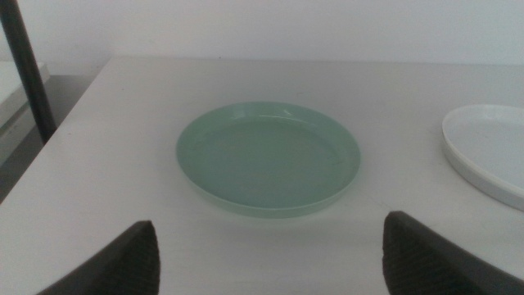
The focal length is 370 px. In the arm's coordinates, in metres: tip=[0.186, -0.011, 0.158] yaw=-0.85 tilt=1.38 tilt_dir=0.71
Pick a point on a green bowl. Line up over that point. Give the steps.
Green bowl: pixel (269, 158)
Going straight down, the gripper lands: below the picture
Gap right in the picture ≈ 0.012 m
Gap up in the picture ≈ 0.230 m
Picture right, in the arm's axes = (cos(yaw), sin(yaw)) = (cos(-0.85), sin(-0.85)) = (0.660, -0.751)
Picture up, in the arm's axes = (-sin(yaw), cos(yaw)) = (0.751, 0.660)
Move = gap right × picture right + gap up × picture up = 0.012 × (0.660, -0.751) + 0.230 × (0.751, 0.660) = (0.181, 0.143) m
New position = tip + move = (0.186, -0.011) + (0.181, 0.143) = (0.367, 0.132) m
Length of the move = √(0.181² + 0.143²) = 0.231 m
Lined up to begin with (within 0.02 m)? 0.231 ≥ 0.02, so no
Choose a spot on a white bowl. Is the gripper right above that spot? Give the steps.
White bowl: pixel (490, 152)
Going straight down, the gripper lands: below the picture
Gap right in the picture ≈ 0.253 m
Gap up in the picture ≈ 0.249 m
Picture right, in the arm's axes = (cos(yaw), sin(yaw)) = (cos(-0.85), sin(-0.85)) = (0.660, -0.751)
Picture up, in the arm's axes = (-sin(yaw), cos(yaw)) = (0.751, 0.660)
Move = gap right × picture right + gap up × picture up = 0.253 × (0.660, -0.751) + 0.249 × (0.751, 0.660) = (0.354, -0.026) m
New position = tip + move = (0.186, -0.011) + (0.354, -0.026) = (0.540, -0.037) m
Length of the move = √(0.354² + (-0.026)²) = 0.355 m
Lined up (within 0.02 m)? 0.355 ≥ 0.02, so no
